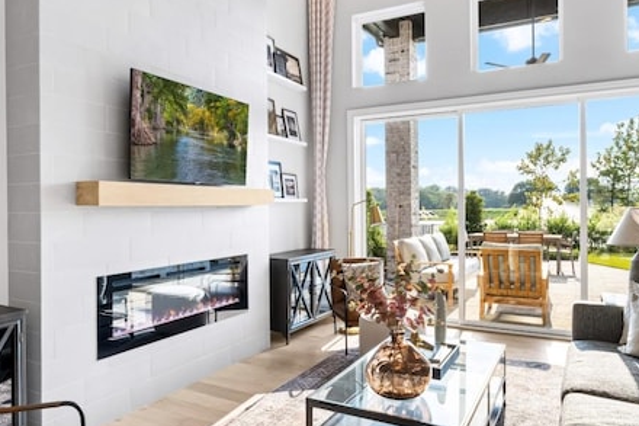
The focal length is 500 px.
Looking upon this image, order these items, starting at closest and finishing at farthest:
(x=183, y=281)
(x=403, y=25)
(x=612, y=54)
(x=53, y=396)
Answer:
(x=53, y=396) < (x=183, y=281) < (x=612, y=54) < (x=403, y=25)

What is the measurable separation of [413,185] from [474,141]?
0.78 metres

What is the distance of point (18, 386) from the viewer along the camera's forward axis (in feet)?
7.85

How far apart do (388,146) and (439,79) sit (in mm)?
886

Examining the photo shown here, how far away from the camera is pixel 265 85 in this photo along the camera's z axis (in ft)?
14.7

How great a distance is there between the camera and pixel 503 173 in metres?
5.05

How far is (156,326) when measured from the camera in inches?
130

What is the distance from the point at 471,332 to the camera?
503 centimetres

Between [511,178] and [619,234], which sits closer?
[619,234]

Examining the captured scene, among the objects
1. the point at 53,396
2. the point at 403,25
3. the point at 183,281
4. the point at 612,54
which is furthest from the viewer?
the point at 403,25

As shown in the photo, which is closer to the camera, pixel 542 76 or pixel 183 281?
pixel 183 281

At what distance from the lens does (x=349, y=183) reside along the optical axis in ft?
18.8

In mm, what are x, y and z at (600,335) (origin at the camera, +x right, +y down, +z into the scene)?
(1807, 788, 3205)

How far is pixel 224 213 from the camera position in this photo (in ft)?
13.0

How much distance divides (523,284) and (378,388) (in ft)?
9.95

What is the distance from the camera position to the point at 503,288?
495cm

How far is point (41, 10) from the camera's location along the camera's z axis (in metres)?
2.60

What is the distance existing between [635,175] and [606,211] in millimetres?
398

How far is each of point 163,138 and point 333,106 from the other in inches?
118

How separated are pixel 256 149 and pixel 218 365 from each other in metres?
1.86

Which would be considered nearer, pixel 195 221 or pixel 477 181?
pixel 195 221

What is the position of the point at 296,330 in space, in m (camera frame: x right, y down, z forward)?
(-0.22, 1.17, 4.87)

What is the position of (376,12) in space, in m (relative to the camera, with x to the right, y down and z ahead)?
(0.63, -2.22, 5.62)
